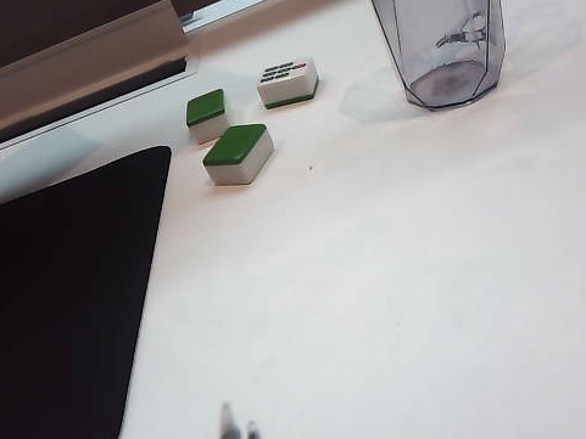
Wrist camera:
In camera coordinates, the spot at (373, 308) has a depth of 26.0 centimeters.
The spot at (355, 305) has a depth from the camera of 26.4 centimeters.
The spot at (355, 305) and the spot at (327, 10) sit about 42.2 centimeters from each other.
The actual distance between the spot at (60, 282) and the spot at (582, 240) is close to 30.6 centimeters.
